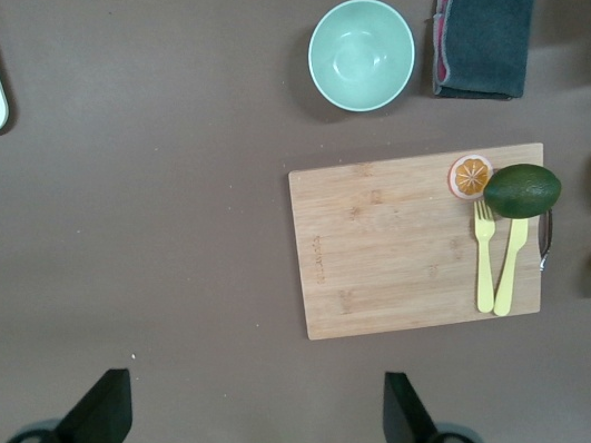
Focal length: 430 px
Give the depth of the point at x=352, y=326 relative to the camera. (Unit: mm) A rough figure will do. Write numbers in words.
six hundred eight millimetres
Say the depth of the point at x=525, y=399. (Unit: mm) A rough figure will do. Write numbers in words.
six hundred fifty-one millimetres
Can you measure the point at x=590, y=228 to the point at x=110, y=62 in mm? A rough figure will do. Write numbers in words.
six hundred seventy-six millimetres
